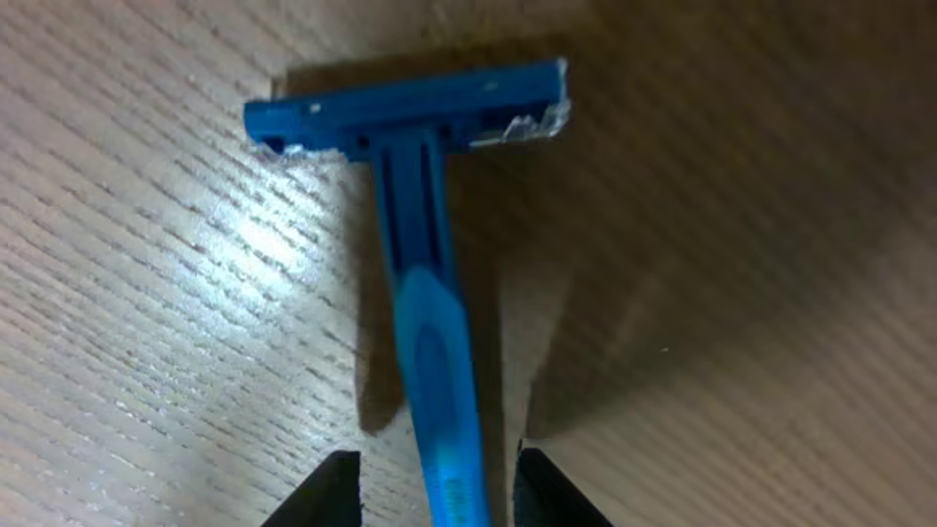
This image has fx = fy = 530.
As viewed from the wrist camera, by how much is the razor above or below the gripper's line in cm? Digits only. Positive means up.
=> 6.2
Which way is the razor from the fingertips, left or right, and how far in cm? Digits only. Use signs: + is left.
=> 0.3
